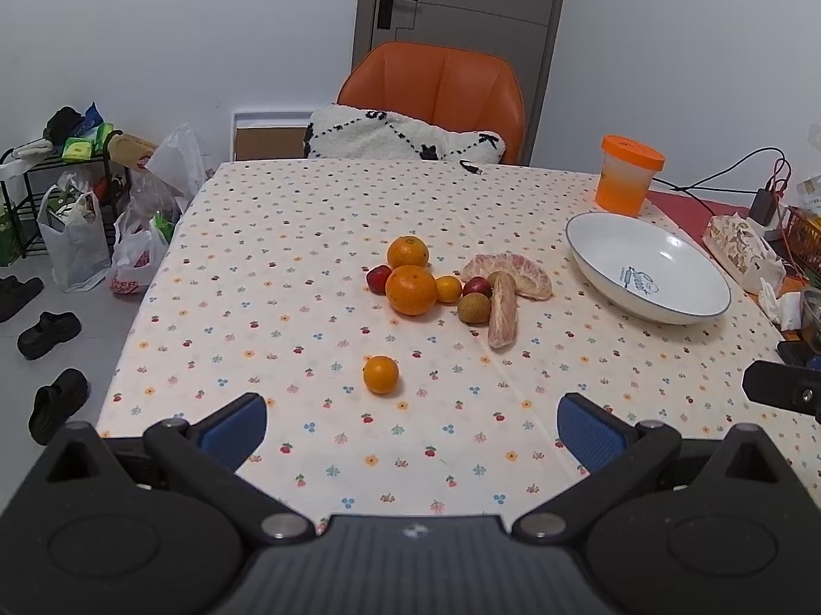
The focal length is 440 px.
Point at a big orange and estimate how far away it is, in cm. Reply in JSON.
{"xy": [410, 288], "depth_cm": 35.1}
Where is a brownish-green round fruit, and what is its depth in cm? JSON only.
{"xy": [472, 306], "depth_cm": 35.9}
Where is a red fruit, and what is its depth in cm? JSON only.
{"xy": [377, 277], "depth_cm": 37.9}
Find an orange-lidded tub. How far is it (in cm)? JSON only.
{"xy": [631, 165], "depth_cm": 57.0}
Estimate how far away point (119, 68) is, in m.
1.343
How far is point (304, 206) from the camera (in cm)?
51.0
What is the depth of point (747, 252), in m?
0.477
